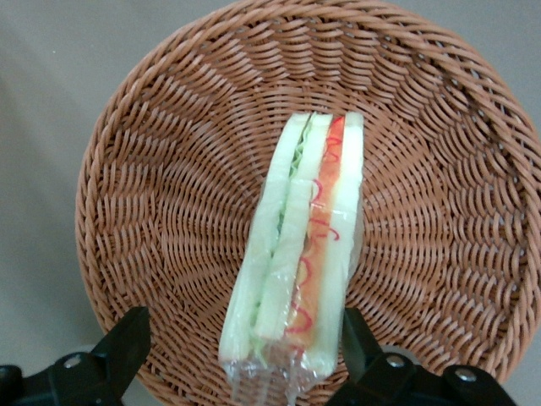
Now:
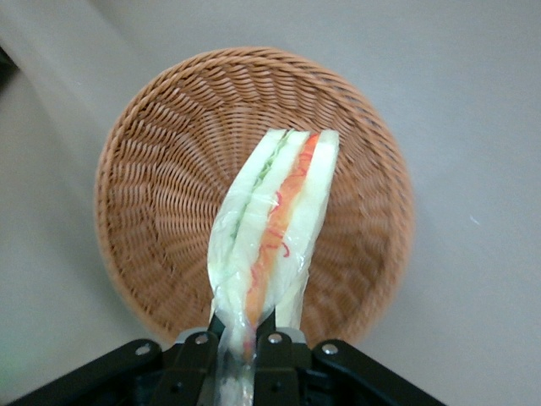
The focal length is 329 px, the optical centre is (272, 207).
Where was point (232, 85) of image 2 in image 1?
[279, 55]
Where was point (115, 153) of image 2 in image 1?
[106, 150]
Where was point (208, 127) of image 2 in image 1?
[238, 114]
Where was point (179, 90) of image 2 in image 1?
[203, 58]
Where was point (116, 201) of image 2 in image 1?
[107, 217]
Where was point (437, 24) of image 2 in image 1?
out of view
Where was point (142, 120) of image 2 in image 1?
[147, 102]
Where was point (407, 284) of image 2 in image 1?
hidden
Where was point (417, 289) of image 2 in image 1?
hidden
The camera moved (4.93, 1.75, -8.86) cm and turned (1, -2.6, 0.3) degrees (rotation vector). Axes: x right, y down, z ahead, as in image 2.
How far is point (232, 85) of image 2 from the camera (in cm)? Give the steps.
In image 1: (279, 55)
Lens distortion: small
With the camera's turn undone = (279, 55) rotated by (-1, 2.6, -0.3) degrees = (293, 62)
Disparity in x = 293 - 232 = 61 px
Pixels from centre = 293 - 272 = 21 px
Depth = (focal length · move right - pixels from centre · move ahead) / disparity = (329 · 4.93 - 21 · (-8.86)) / 61 = (1621.97 - (-186.06)) / 61 = 1808.03 / 61 = 29.6 cm
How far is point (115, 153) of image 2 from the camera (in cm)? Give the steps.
In image 1: (106, 150)
Lens distortion: small
With the camera's turn undone = (106, 150) rotated by (-1, 2.6, -0.3) degrees = (124, 158)
Disparity in x = 124 - 115 = 9 px, too small to triangulate
Depth by eye ≈ 30.9 cm
